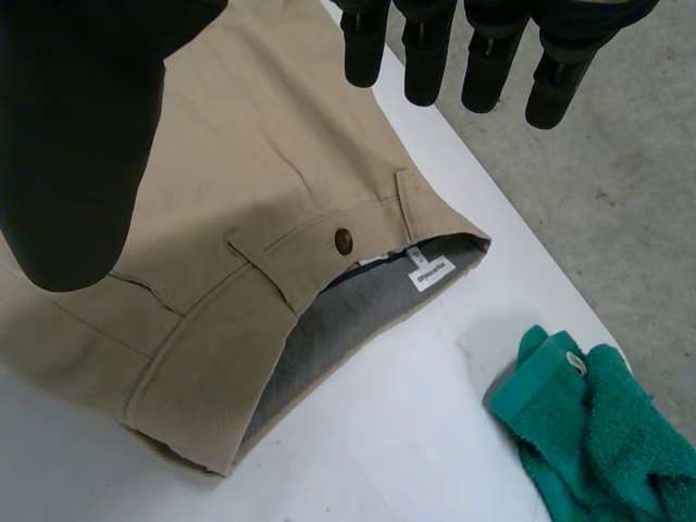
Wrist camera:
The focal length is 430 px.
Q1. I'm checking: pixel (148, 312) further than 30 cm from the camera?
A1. no

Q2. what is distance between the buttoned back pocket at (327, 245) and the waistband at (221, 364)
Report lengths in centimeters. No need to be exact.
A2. 13 cm

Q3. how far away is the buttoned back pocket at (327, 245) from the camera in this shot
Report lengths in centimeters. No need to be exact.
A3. 27 cm

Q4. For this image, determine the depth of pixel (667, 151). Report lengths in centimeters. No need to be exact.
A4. 55 cm

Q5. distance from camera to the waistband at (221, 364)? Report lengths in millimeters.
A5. 155 mm

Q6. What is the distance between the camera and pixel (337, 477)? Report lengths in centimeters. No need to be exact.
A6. 22 cm

